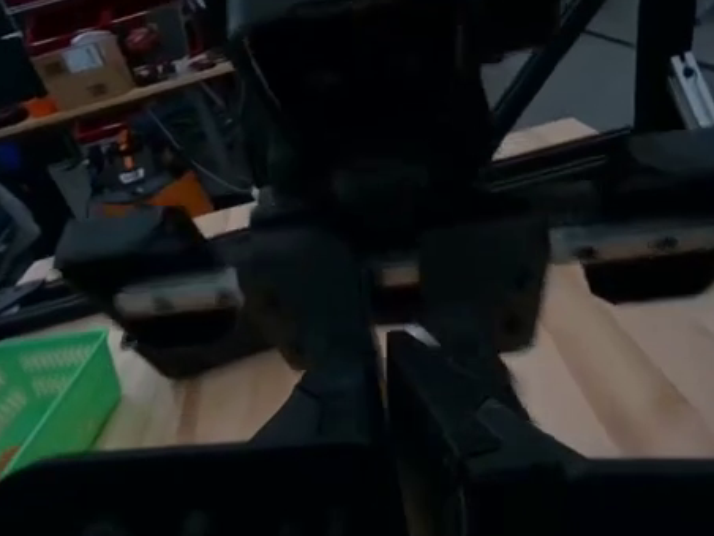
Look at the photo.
- Kindly provide the distance between pixel (638,391) and pixel (678,155). (Unit: centimetres) Answer in a sentence.
- That's roughly 23.2cm.
- Kindly provide the distance between pixel (139,62) and pixel (57,432). (Unit: centimetres) Answer in a sentence.
- That's roughly 246.4cm.
- Kindly provide the distance between pixel (623,446) and pixel (672,430). (Unit: centimetres) Answer in a sentence.
- That's roughly 2.9cm.
- Please tell me the depth of pixel (638,391) as seen from the camera. (Unit: centimetres) Tell me briefly.
- Roughly 30.3cm.
- depth from camera for pixel (678,155)
(Unit: centimetres) Tell me briefly.
- 11.6cm, roughly.
